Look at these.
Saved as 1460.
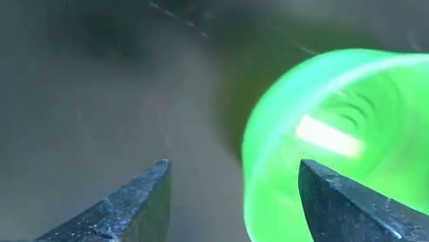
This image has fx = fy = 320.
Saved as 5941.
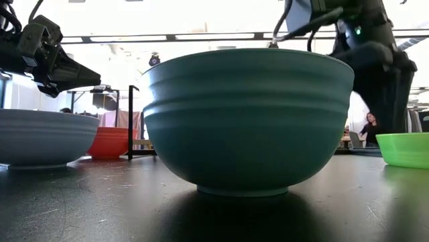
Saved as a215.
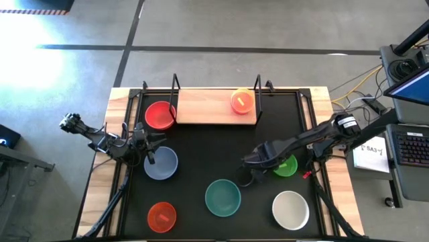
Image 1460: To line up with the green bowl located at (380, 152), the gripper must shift right.
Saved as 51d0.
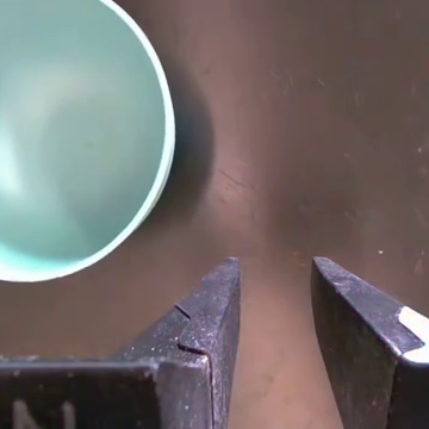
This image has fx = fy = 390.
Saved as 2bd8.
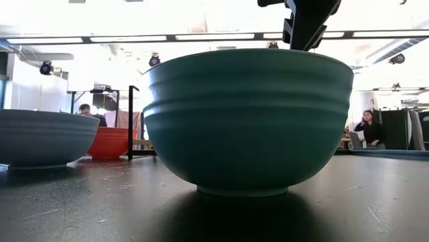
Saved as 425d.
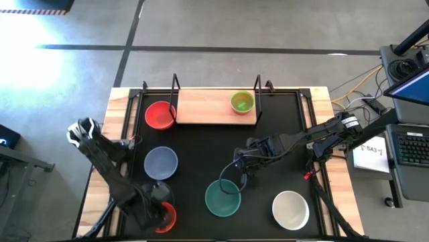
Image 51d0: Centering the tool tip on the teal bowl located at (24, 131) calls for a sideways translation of 6.1 inches to the left.
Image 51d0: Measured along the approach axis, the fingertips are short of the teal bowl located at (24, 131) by 6.2 inches.
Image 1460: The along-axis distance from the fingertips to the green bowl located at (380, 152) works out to 3.0 inches.
